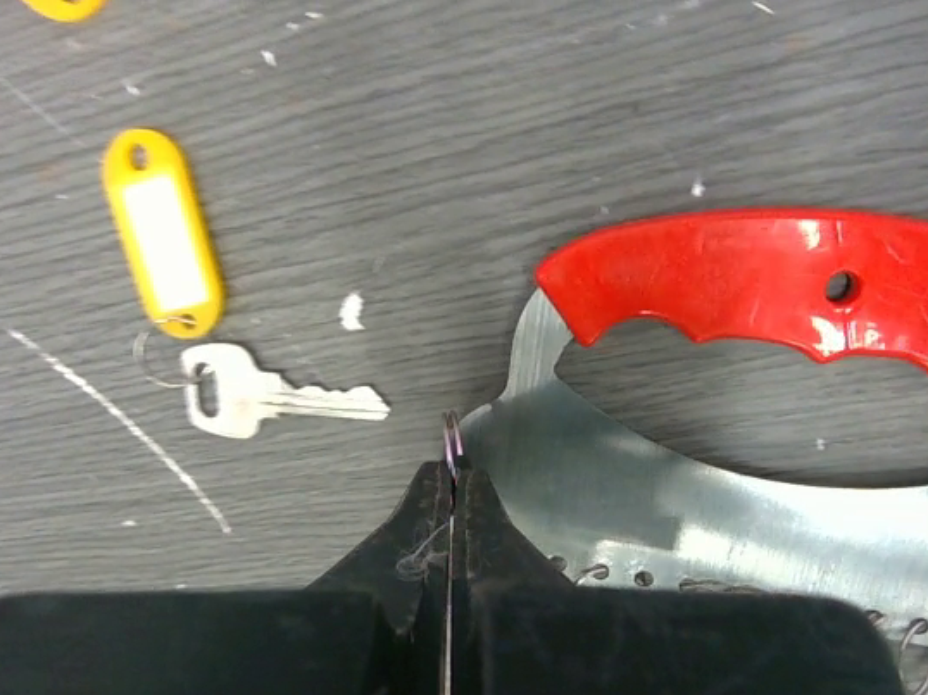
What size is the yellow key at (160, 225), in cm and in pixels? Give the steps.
Physical span ≈ 4.9 cm
Edges: (130, 130), (196, 337)
Apparent span = √((196 - 130)² + (337 - 130)²) = 217 px
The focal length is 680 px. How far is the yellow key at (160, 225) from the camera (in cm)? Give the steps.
Depth = focal length × physical span / apparent span = 680 × 4.9 / 217 = 15.4 cm
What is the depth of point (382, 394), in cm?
16.2
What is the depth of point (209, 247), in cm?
15.9
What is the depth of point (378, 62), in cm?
14.0
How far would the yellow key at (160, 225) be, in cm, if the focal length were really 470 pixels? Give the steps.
Depth = focal length × physical span / apparent span = 470 × 4.9 / 217 = 10.6 cm
